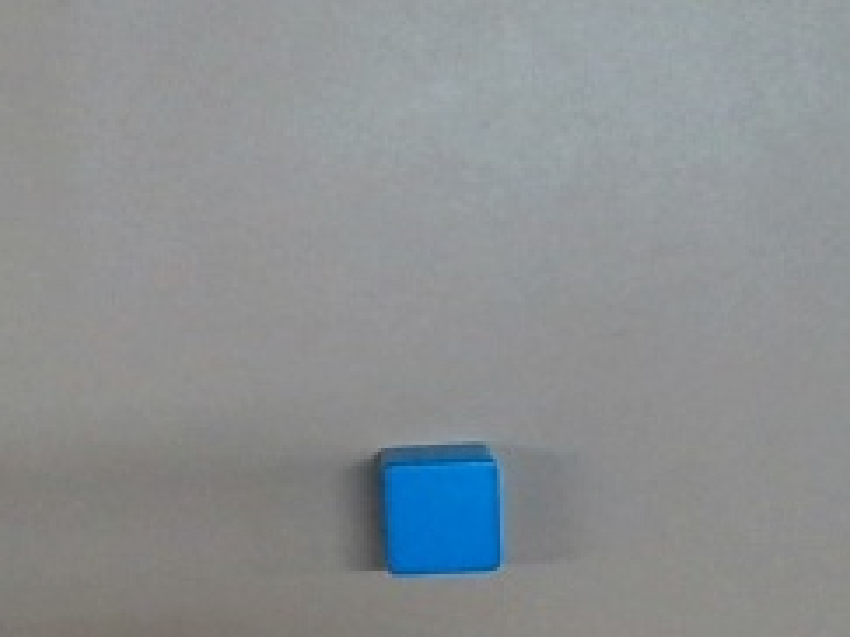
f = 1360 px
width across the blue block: 4.9 centimeters
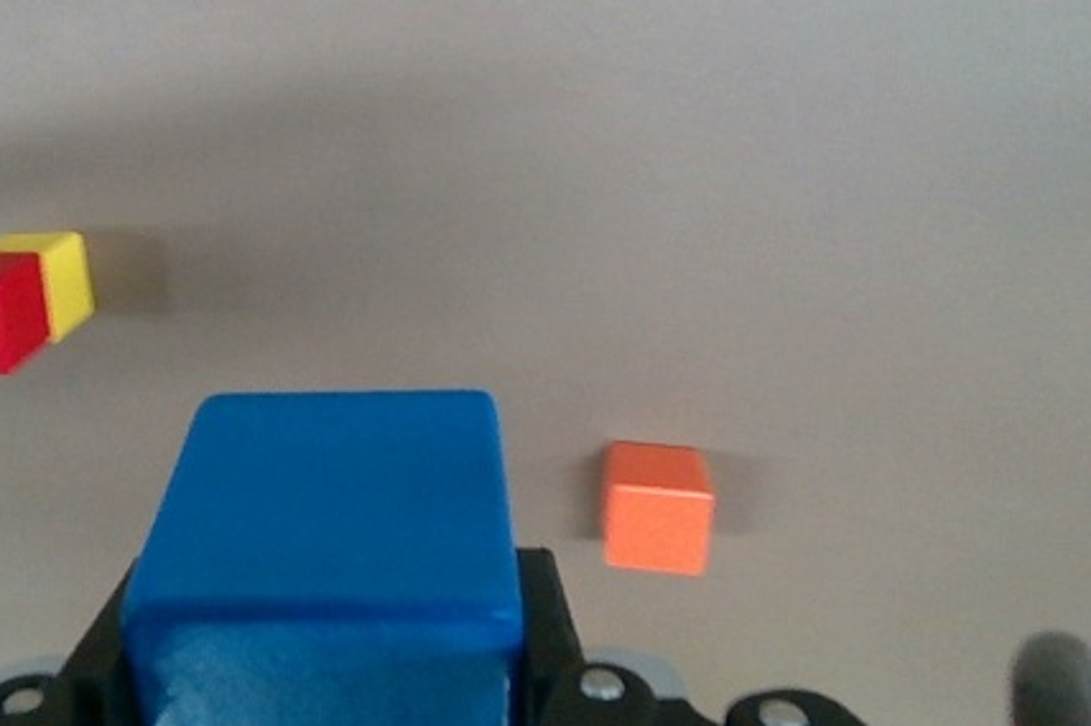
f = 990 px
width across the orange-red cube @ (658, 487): 5.5 centimeters
